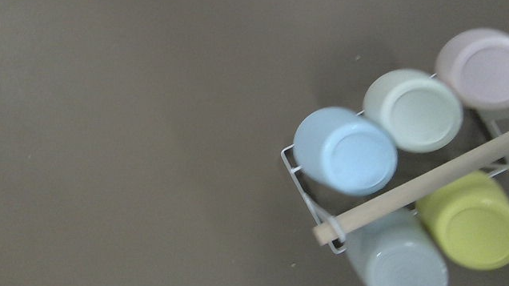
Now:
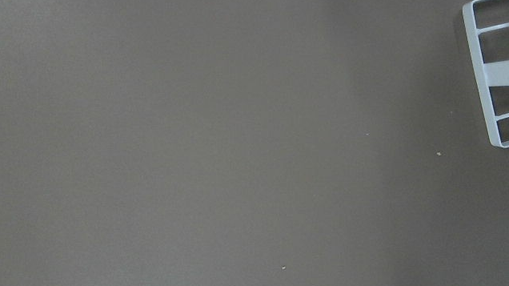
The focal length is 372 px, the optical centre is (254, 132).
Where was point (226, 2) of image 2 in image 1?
[105, 187]
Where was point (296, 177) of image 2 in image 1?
out of view
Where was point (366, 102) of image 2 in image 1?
[224, 239]
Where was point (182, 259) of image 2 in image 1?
out of view
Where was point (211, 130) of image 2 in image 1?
[111, 285]
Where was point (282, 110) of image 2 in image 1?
[161, 259]
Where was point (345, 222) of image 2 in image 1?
out of view
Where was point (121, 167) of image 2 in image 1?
out of view
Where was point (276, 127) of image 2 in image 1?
[160, 273]
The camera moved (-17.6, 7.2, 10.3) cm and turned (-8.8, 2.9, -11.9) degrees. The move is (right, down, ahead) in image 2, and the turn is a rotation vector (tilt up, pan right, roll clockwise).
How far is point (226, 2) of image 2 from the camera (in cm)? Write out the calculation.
Same point in image 1: (105, 187)
Lens distortion: small
Without the rotation = (105, 187) rotated by (8.8, -2.9, 11.9) degrees = (81, 96)
Parallax in x = 81 - 226 = -145 px
Pixels from centre = 81 - 254 = -173 px
Depth = (focal length * move right - pixels from centre * move ahead) / parallax = (372 * (-17.6) - (-173) * 10.3) / (-145) = (-6547.2 - (-1781.9)) / (-145) = -4765.3 / (-145) = 32.9 cm
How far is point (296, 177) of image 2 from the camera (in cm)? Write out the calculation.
Same point in image 1: out of view, so can't triangulate
Depth by eye: about 34.2 cm
